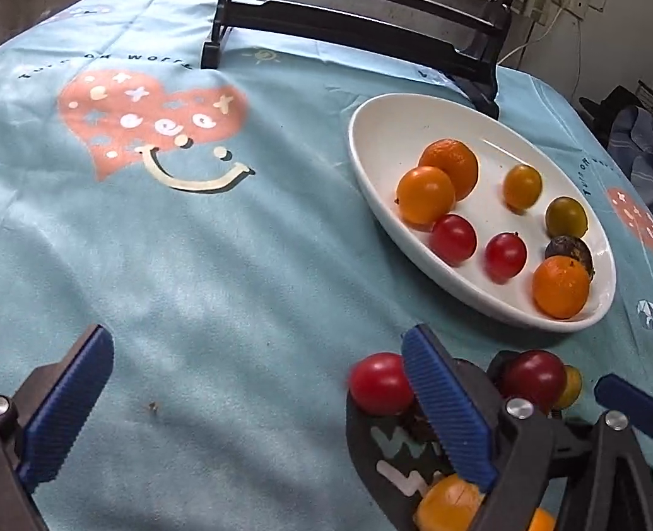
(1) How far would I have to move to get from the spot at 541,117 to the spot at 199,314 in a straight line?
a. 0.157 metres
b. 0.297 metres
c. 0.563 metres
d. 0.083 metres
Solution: c
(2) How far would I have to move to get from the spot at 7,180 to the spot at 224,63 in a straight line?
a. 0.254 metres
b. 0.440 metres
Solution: a
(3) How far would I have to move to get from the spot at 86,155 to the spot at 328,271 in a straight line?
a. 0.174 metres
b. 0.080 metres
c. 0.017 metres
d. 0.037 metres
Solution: a
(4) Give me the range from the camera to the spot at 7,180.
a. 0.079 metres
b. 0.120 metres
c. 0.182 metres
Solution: c
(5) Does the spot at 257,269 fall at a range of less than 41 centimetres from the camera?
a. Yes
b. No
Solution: a
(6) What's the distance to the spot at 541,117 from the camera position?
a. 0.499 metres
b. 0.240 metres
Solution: a
